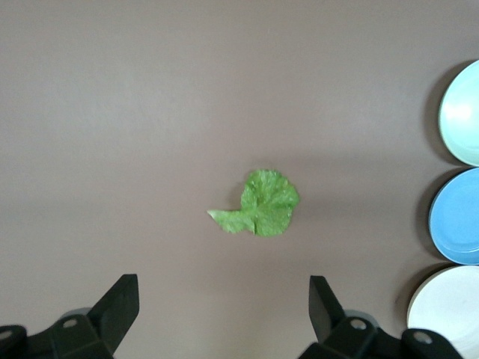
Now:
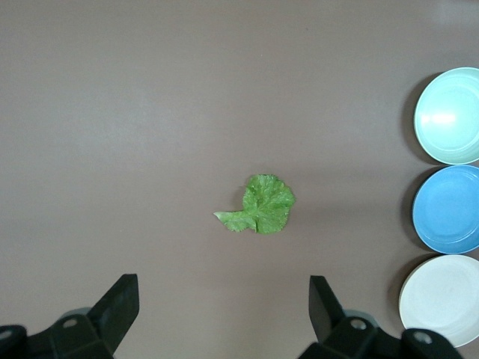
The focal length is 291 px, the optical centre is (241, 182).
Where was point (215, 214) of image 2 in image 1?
[209, 213]
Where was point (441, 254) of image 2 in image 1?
[456, 264]
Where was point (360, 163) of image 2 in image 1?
[374, 161]
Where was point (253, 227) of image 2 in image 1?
[251, 229]
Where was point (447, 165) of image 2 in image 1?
[471, 167]
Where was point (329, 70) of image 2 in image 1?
[346, 52]
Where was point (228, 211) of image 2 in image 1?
[224, 210]
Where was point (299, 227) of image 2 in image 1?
[303, 230]
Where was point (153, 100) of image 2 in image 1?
[140, 79]
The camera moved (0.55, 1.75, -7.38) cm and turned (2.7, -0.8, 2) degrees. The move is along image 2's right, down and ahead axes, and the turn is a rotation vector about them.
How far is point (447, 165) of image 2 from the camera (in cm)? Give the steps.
Same point in image 1: (471, 167)
Lens distortion: small
With the camera's turn undone = (471, 167) rotated by (-2.7, 0.8, -2) degrees = (477, 172)
Disparity in x = 477 - 447 = 30 px
Pixels from centre = 477 - 241 = 236 px
Depth = (focal length · move right - pixels from centre · move ahead) / disparity = (291 · 0.55 - 236 · (-7.38)) / 30 = (160.05 - (-1741.68)) / 30 = 1901.73 / 30 = 63.4 cm
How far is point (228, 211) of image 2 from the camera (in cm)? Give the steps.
Same point in image 1: (224, 210)
Lens distortion: small
With the camera's turn undone = (224, 210) rotated by (-2.7, 0.8, -2) degrees = (229, 224)
Disparity in y = 224 - 211 = 13 px
Pixels from centre = 224 - 182 = 42 px
Depth = (focal length · move down - pixels from centre · move ahead) / disparity = (291 · 1.75 - 42 · (-7.38)) / 13 = (509.25 - (-309.96)) / 13 = 819.21 / 13 = 63.0 cm
